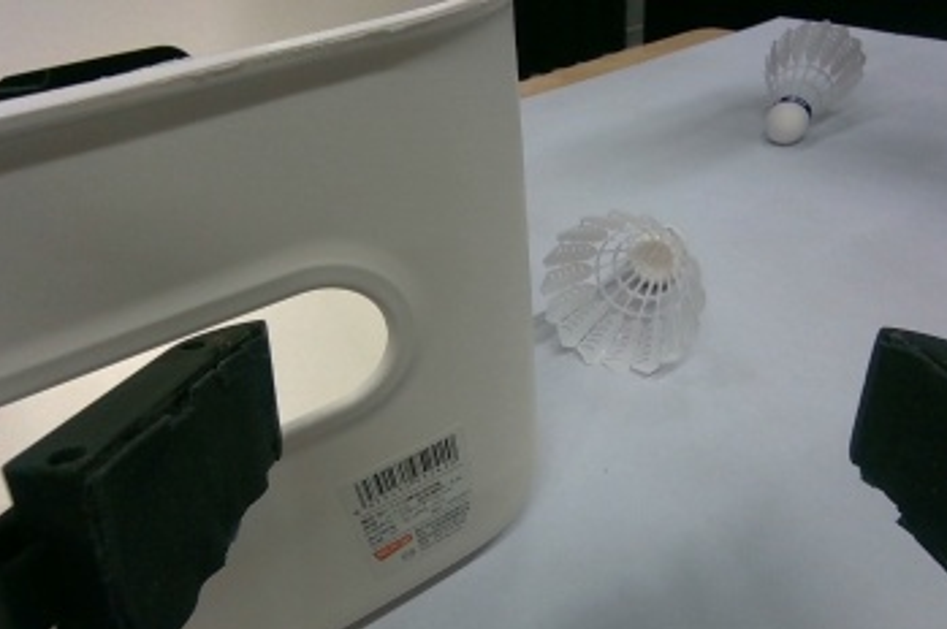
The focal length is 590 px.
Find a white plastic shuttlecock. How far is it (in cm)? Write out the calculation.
Position in the image: (622, 277)
Opposite edges: (546, 277), (701, 305)
Span in the image = √((701 − 546)² + (305 − 277)²) = 158 px
Real span ≈ 6.6 cm
Distance from the camera = focal length × real span / span in the image = 590 × 6.6 / 158 = 24.6 cm
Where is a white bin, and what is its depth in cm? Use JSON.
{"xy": [283, 166], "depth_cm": 8.5}
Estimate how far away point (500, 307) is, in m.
0.129
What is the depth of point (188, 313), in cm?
8.7
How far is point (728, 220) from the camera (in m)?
0.316
